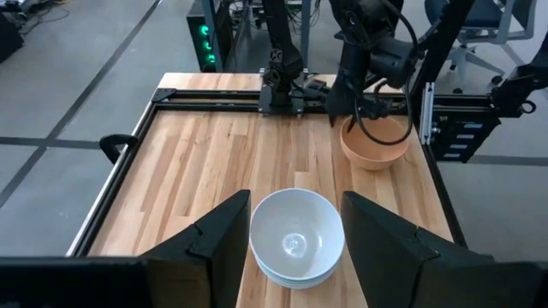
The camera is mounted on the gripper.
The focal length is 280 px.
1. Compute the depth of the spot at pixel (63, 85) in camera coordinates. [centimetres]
244.3 centimetres or so.
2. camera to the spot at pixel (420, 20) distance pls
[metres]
2.791 metres, roughly.
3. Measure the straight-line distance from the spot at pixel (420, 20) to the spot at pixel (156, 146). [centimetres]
The distance is about 304.7 centimetres.
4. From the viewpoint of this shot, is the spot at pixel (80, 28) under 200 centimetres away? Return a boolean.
False
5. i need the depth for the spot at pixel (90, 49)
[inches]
The spot at pixel (90, 49) sits about 111.9 inches away.
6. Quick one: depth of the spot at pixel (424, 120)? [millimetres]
Looks like 709 millimetres.
